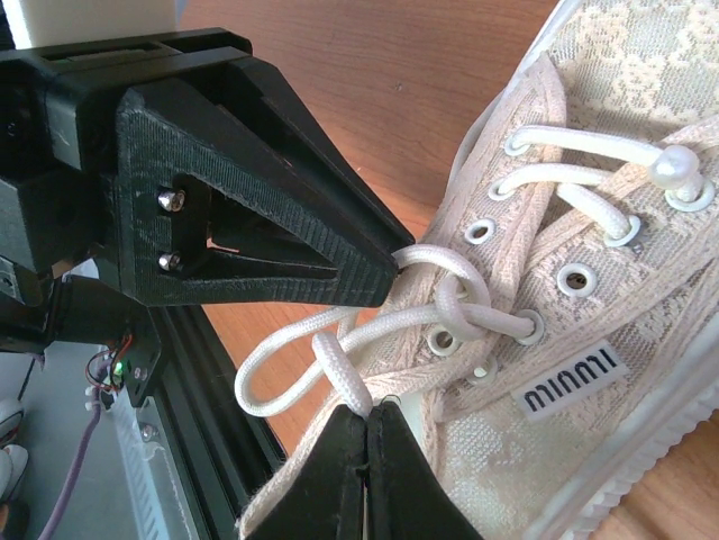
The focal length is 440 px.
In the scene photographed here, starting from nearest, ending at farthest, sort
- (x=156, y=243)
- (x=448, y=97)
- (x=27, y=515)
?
(x=156, y=243) < (x=448, y=97) < (x=27, y=515)

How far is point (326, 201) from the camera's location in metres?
0.118

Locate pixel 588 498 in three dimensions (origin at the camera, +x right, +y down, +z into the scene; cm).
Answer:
(6.0, 6.0, 11.5)

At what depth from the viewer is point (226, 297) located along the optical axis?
13.2cm

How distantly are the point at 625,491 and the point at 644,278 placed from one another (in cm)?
7.1

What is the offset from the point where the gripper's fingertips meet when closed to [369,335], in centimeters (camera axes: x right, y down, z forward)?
(0.1, -1.6, 2.4)

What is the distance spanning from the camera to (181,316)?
374 millimetres

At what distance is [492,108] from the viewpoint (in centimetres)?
15.4

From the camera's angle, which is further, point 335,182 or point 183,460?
point 183,460

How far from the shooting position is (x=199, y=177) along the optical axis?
0.355 feet

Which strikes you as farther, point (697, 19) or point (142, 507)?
point (142, 507)

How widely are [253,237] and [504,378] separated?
0.303ft

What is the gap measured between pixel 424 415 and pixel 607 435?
0.043 metres

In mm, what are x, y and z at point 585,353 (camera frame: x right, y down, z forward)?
(51, 19, 99)

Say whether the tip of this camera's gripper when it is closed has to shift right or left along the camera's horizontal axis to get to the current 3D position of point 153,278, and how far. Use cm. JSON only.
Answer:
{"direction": "left", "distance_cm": 6.2}

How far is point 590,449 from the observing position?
10.2 cm

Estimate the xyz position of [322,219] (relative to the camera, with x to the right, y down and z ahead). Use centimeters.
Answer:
(-1.0, -1.3, 11.5)

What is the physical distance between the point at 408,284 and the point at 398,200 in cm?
10.5

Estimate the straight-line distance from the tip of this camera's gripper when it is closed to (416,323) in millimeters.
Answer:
30

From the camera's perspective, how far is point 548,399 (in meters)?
0.099

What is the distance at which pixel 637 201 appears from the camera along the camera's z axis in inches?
4.05

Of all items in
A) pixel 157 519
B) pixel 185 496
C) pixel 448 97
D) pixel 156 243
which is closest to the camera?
pixel 156 243

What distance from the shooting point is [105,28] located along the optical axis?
0.123 metres

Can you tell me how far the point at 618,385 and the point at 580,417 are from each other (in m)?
0.011

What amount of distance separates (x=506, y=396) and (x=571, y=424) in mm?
15

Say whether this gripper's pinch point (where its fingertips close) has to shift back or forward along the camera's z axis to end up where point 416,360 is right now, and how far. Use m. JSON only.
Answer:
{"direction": "forward", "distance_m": 0.021}

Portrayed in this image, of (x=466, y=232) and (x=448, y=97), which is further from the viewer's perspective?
(x=448, y=97)
